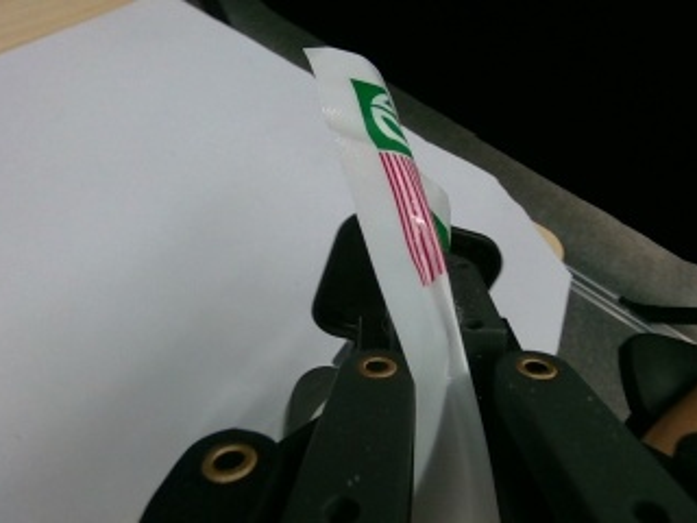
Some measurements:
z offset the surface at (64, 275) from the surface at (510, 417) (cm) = 24.4
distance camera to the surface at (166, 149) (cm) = 38.9
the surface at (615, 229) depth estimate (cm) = 153.8
